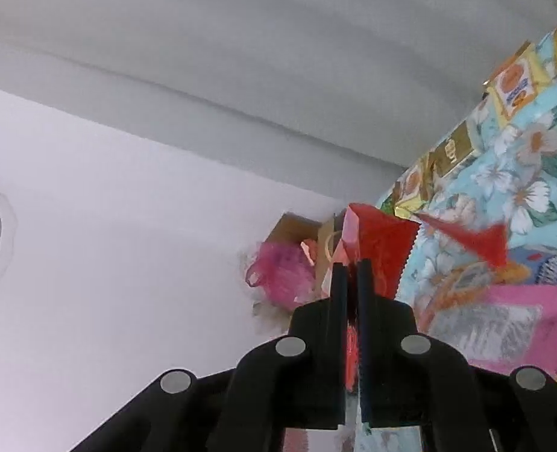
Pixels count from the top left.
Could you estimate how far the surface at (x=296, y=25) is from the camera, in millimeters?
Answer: 986 mm
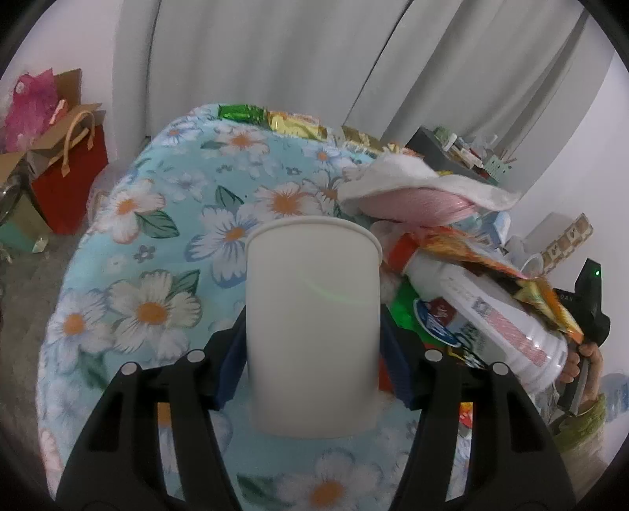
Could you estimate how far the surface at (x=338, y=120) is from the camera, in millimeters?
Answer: 969 mm
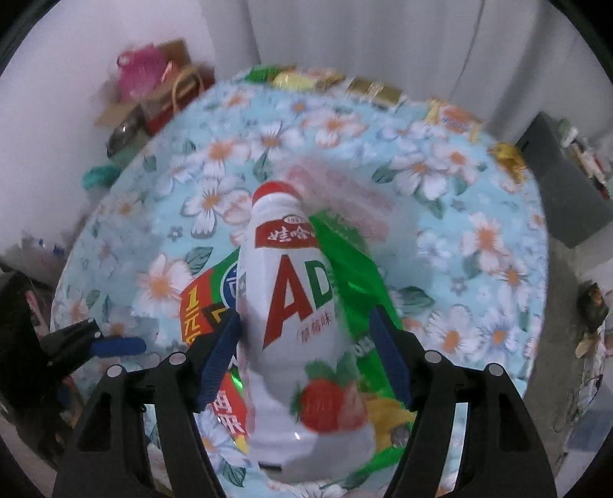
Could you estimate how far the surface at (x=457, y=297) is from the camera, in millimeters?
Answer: 172 mm
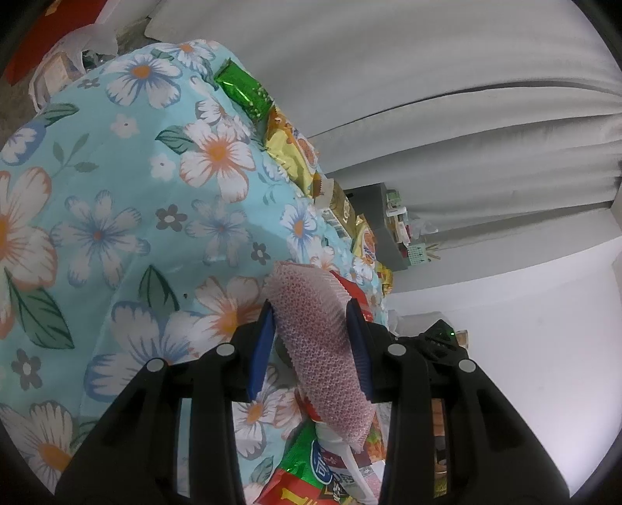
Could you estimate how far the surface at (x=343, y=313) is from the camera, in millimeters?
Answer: 116 mm
